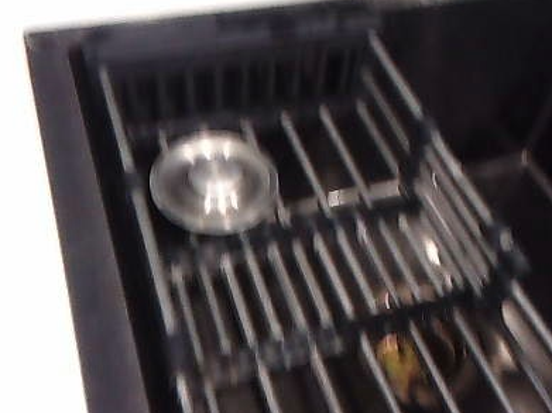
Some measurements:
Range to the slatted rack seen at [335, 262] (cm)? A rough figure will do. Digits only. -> 42
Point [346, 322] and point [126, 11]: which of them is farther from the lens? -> point [126, 11]
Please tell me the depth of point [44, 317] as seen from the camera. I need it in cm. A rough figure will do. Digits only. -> 30
